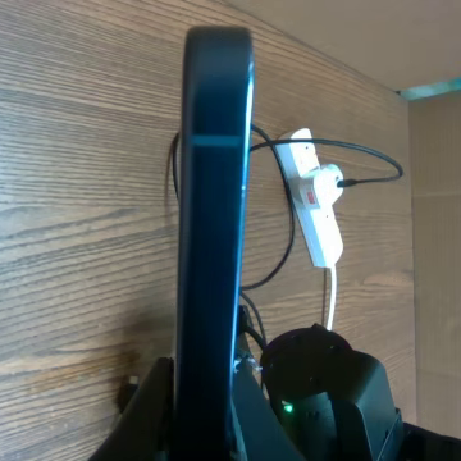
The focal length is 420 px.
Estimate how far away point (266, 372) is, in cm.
25.8
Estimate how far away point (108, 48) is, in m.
0.394
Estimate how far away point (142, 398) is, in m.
0.074
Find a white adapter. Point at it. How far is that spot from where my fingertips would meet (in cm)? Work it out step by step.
Where the fingertips would meet: at (177, 378), depth ≈ 9.5 cm
White adapter: at (313, 179), depth ≈ 54.9 cm
Ahead = object depth − fingertip depth = 54.9 − 9.5 = 45.4 cm
Right of the fingertips ≈ 17.4 cm
Down from the fingertips ≈ -10.2 cm
Straight-line distance = √(ahead² + right² + down²) = √(45.4² + 17.4² + (-10.2)²) = 49.7 cm
